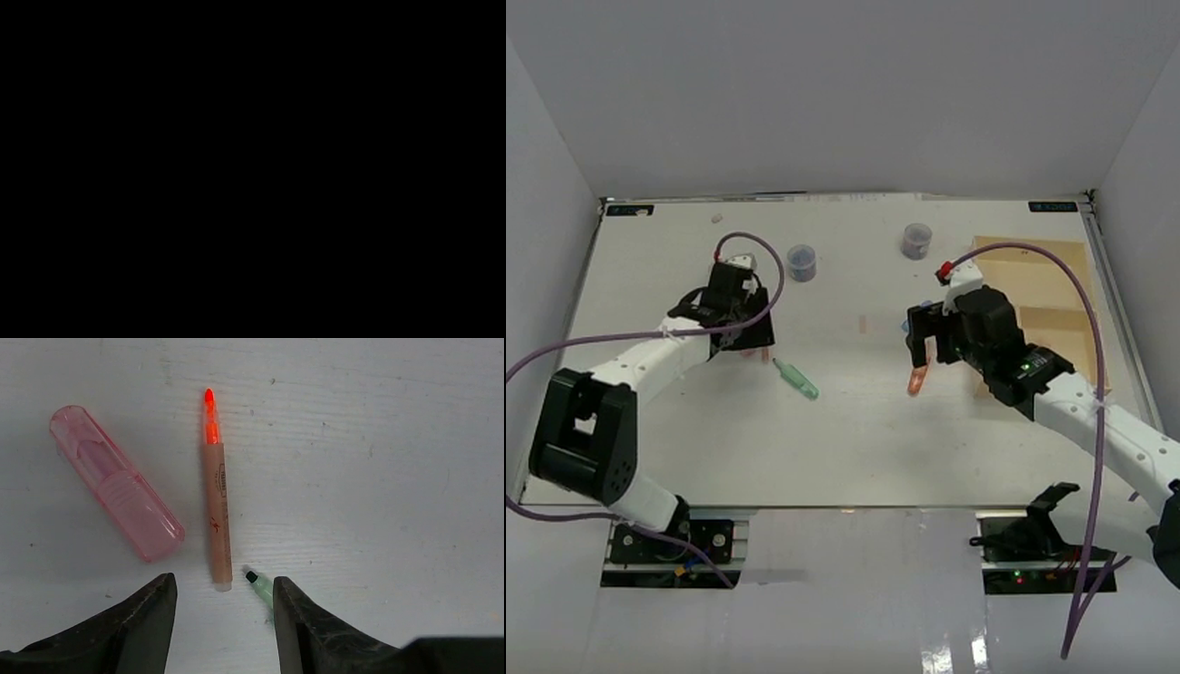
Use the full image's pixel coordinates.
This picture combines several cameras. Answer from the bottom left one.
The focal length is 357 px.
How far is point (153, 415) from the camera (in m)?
0.178
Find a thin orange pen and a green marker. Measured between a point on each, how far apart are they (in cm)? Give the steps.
Thin orange pen: pixel (217, 508), depth ≈ 18.9 cm
Green marker: pixel (260, 585), depth ≈ 20.6 cm
Difference in the image plane ≈ 4.9 cm
Depth difference = 20.6 − 18.9 = 1.7 cm
Total distance = √(difference in the image plane² + depth difference²) = √(4.9² + 1.7²) = 5.2 cm
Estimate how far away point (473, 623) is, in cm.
25.1
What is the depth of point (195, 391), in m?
0.178
